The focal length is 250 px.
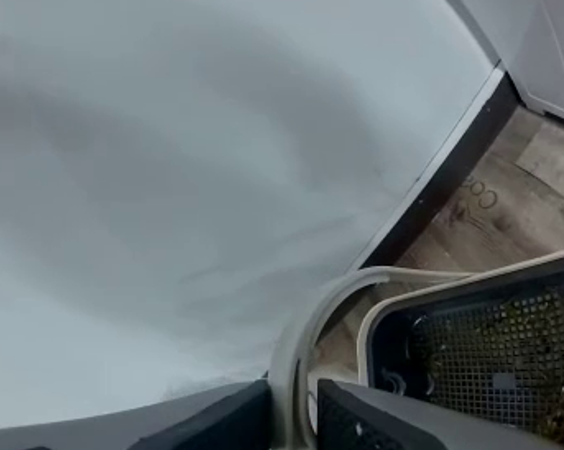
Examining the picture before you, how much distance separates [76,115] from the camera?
0.212 m

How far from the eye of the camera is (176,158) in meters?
0.274

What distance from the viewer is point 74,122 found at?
8.47 inches

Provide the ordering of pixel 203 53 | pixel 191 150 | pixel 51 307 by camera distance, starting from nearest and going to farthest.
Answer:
1. pixel 203 53
2. pixel 191 150
3. pixel 51 307

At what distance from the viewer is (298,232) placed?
1.270ft

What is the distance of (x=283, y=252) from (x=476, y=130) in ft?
1.208

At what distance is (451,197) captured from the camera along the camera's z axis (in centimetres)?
40.5

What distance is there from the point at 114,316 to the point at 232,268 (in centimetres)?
25.4

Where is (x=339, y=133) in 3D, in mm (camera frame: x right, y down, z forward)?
(72, -116, 305)

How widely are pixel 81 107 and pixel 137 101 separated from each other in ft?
0.202

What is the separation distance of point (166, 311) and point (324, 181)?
0.361 m

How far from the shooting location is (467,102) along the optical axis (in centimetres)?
30.9

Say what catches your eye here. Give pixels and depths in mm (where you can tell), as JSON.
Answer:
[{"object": "handle", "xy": [285, 362]}, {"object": "white wall", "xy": [165, 91], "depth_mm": 229}]

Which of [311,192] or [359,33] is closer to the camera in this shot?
[359,33]

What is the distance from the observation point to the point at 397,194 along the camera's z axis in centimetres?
38.9

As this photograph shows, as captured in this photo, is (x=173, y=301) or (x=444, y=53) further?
(x=173, y=301)

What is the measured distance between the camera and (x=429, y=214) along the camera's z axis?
1.384 ft

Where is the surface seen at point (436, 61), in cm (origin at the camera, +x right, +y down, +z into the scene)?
(19.4, -21.5, 26.5)
